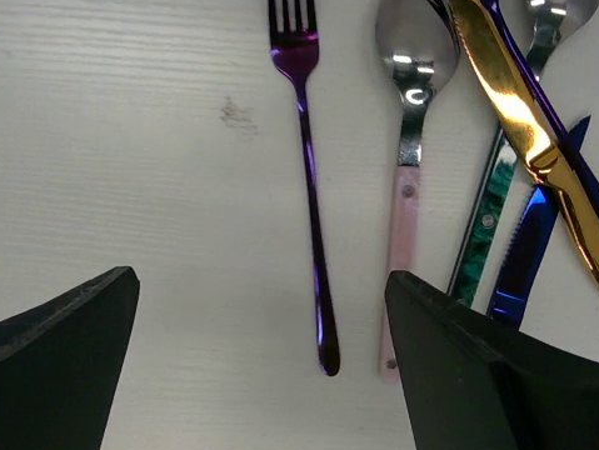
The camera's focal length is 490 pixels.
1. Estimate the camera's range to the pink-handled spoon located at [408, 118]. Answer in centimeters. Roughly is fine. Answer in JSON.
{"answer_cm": 24}
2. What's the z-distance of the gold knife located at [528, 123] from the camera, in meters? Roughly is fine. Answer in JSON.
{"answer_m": 0.24}
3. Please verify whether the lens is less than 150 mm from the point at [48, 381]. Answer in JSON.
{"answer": true}
